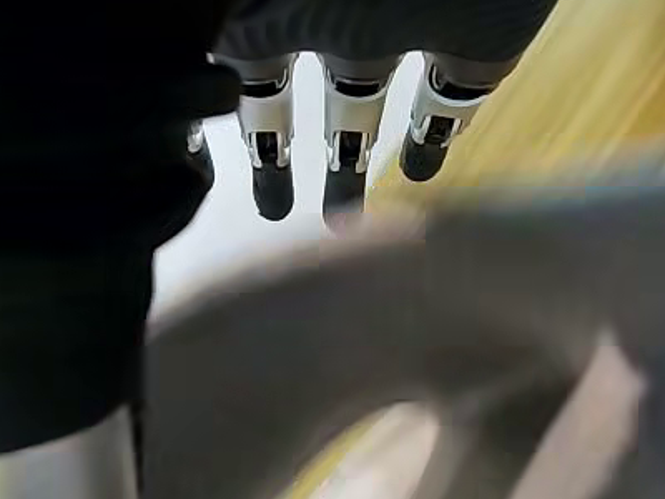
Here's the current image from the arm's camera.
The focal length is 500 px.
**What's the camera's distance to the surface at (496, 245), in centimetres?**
Around 13 centimetres.

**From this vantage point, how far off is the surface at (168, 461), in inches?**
Around 4 inches.

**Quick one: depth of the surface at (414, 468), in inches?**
Around 6 inches.

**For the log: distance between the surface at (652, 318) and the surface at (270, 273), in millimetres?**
Around 107 millimetres.

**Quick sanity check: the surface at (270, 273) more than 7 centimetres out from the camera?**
Yes.

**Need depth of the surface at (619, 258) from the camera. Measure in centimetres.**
Around 14 centimetres.

